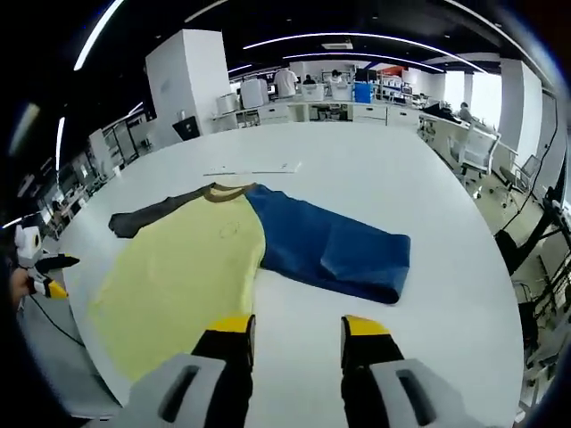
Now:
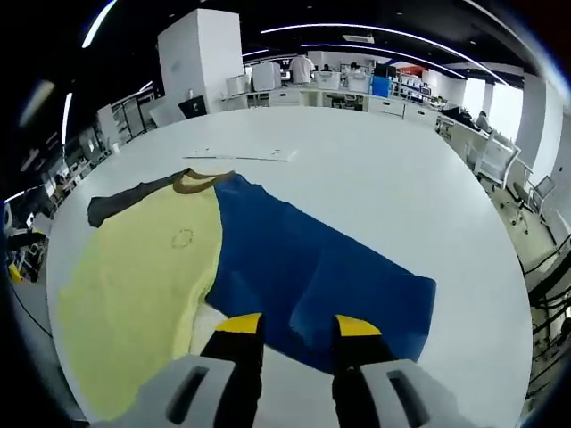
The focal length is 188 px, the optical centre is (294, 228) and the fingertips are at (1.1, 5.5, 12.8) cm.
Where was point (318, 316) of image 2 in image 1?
[340, 268]
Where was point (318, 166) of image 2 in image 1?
[320, 174]
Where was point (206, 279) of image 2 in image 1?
[258, 251]
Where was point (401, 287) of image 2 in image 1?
[386, 243]
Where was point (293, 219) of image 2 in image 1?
[311, 211]
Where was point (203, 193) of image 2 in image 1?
[235, 200]
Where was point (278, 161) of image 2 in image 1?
[289, 173]
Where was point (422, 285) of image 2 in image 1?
[399, 240]
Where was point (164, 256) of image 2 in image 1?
[214, 245]
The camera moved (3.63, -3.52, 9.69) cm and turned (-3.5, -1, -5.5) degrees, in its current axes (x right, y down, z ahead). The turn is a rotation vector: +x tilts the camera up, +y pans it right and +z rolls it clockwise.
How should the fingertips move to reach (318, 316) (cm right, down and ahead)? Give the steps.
In image 1: (340, 268)
Lens distortion: too large to triangulate
Depth ≈ 13.4 cm
Right of the camera ≈ 1.9 cm
Down from the camera ≈ 6.9 cm
Offset = (right, down, depth) - fingertips = (1.9, 6.9, 13.4) - (1.1, 5.5, 12.8) = (0.8, 1.4, 0.6) cm
Between the fingers? maybe
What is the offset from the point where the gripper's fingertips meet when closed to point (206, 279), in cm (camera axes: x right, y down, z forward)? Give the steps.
In image 1: (258, 251)
Lens distortion: too large to triangulate
Depth ≈ 15.4 cm
Right of the camera ≈ -8.0 cm
Down from the camera ≈ 4.7 cm
Offset = (right, down, depth) - fingertips = (-8.0, 4.7, 15.4) - (1.1, 5.5, 12.8) = (-9.1, -0.8, 2.6) cm
Between the fingers? no
